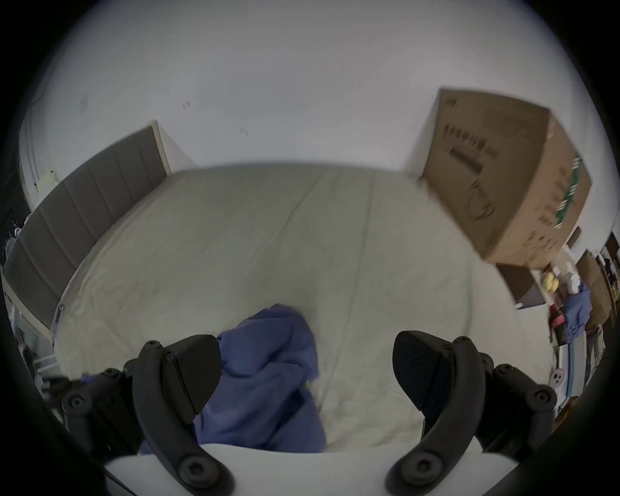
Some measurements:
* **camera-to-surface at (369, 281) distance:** 0.34 m.
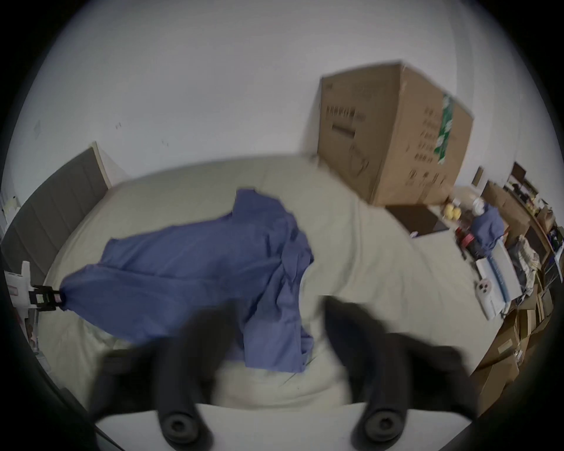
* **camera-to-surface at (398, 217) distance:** 0.40 m.
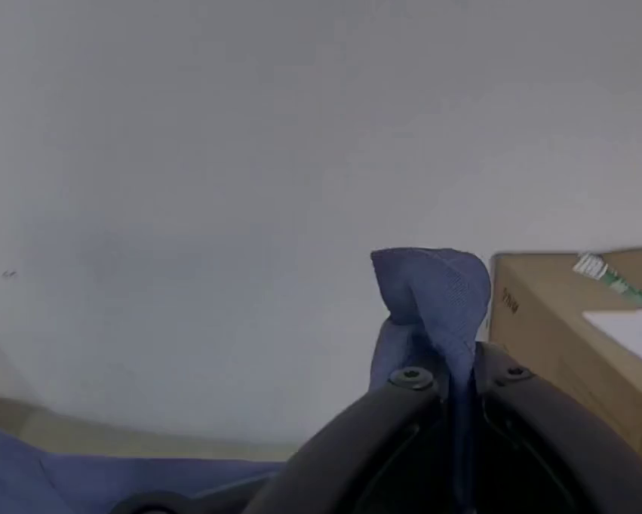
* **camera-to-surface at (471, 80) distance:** 0.77 m.
